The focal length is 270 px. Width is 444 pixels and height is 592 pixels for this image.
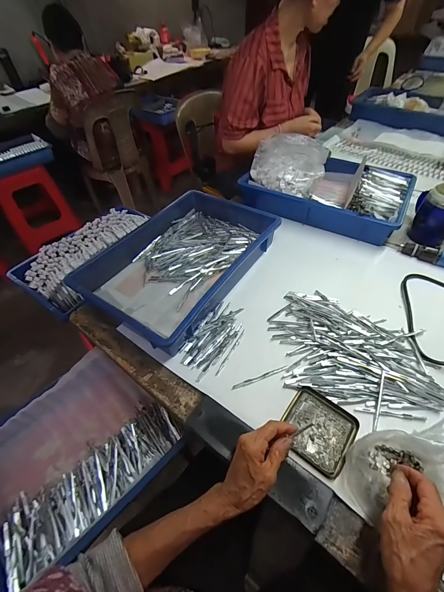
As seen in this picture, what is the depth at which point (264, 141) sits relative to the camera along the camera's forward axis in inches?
31.57

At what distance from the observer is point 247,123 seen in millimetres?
998

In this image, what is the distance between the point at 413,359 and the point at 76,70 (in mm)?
1913

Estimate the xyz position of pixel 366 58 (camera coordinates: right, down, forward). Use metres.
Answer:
(0.812, -1.335, 1.504)

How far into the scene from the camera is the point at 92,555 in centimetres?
30.3

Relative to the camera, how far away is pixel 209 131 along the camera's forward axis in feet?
4.623

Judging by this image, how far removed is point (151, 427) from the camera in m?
0.560

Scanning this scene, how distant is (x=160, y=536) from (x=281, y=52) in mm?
1315

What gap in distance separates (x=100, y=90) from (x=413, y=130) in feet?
5.253

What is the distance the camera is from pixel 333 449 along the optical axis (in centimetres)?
39.1

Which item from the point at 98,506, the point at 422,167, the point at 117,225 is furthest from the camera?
the point at 422,167

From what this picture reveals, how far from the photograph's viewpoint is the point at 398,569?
0.250 m

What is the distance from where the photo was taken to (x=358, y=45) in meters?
1.826

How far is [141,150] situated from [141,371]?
190.2cm

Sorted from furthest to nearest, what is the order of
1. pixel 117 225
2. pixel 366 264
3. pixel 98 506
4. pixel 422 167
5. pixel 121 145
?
1. pixel 121 145
2. pixel 422 167
3. pixel 117 225
4. pixel 366 264
5. pixel 98 506

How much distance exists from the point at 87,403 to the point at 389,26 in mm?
2367

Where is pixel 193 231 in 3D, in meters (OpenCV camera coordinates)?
(-0.079, -0.177, 0.738)

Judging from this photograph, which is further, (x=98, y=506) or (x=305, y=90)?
(x=305, y=90)

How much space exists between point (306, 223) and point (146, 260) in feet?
1.470

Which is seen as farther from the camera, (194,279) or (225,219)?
(225,219)

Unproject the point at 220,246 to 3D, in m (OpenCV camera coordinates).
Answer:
(-0.004, -0.125, 0.680)

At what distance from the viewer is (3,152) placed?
2.089m

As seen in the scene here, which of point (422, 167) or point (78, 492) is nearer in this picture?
point (78, 492)
